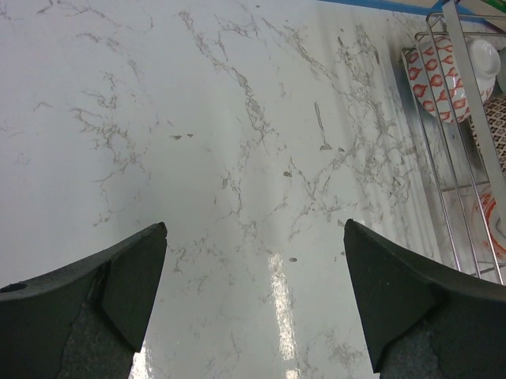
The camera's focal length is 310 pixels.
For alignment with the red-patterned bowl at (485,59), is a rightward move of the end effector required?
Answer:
Yes.
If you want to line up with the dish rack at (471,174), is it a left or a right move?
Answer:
Right.
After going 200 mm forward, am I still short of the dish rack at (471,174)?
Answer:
No.
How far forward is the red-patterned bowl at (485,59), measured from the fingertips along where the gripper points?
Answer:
26.9 cm.
